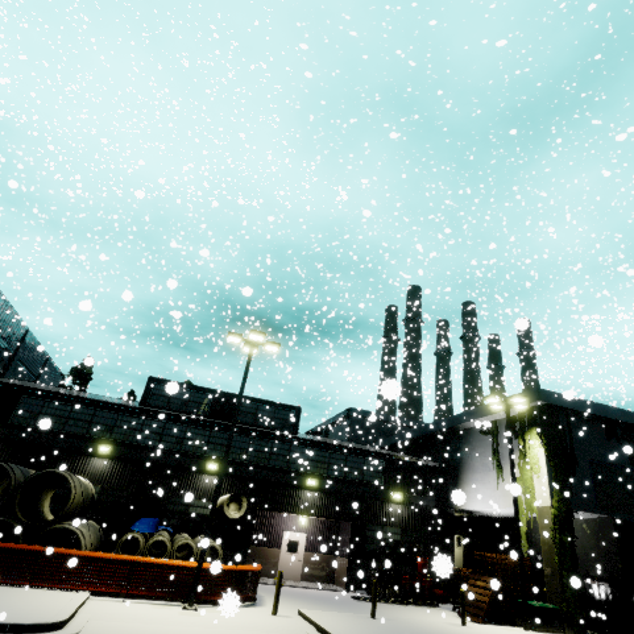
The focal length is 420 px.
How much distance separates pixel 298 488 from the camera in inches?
1074

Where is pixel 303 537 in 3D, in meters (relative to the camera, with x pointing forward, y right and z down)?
(28.29, -0.66, 13.81)

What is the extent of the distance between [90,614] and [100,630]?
1511mm

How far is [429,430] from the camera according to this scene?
3281cm

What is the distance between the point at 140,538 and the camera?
63.2ft

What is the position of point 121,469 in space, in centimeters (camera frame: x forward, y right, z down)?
(2506, -1063, 833)

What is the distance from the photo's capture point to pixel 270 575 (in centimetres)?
2700

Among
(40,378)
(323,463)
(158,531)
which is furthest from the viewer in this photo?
(40,378)

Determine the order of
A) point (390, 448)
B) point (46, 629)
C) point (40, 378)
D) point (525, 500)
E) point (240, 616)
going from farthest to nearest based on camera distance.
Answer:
point (40, 378) → point (390, 448) → point (525, 500) → point (240, 616) → point (46, 629)

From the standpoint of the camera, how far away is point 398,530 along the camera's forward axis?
92.5ft

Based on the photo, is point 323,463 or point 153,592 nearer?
point 153,592

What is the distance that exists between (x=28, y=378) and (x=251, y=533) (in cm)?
3108

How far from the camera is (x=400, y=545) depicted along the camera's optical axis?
2790 cm

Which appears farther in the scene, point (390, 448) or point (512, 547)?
point (390, 448)

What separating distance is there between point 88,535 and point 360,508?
51.0 ft

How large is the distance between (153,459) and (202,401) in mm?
5630

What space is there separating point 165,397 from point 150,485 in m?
6.36

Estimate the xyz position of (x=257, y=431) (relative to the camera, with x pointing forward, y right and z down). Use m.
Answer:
(27.71, -3.57, 7.12)

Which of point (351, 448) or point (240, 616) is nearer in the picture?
point (240, 616)

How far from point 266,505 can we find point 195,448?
5.37 m

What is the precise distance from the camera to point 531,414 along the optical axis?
2331cm

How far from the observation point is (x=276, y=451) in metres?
27.9

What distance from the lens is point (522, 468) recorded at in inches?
940
